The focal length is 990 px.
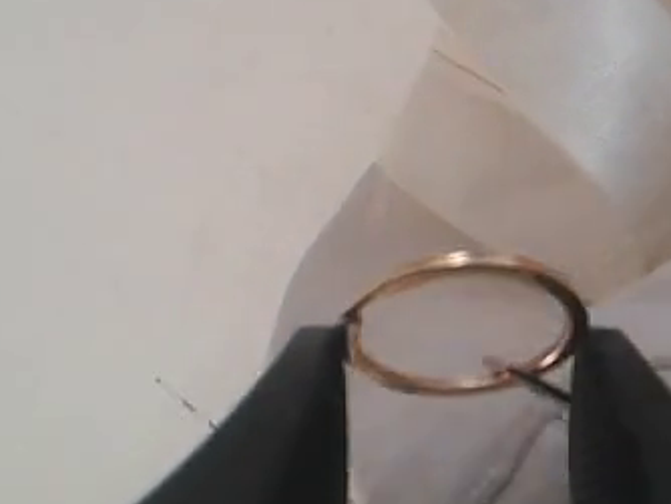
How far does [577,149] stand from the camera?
195 millimetres

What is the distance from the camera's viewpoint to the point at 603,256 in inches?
8.10

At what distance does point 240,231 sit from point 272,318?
3.5 centimetres

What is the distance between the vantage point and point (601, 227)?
20.5 cm

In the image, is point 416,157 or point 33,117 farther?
point 33,117

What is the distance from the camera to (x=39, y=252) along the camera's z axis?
0.430m

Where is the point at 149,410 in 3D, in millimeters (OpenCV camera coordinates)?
(-70, 60, 403)

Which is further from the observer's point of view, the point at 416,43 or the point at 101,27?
the point at 101,27

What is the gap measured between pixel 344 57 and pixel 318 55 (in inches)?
0.44

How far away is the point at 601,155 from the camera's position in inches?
7.59

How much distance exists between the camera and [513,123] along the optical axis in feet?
0.776

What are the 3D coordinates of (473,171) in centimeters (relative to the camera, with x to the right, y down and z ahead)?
(3.5, -2.0, 25.1)

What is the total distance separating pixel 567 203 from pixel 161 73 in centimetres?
22.8

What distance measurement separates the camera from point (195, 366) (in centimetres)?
39.3

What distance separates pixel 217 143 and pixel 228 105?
0.015m

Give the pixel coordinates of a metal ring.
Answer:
(471, 264)

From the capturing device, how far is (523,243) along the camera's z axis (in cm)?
23.4
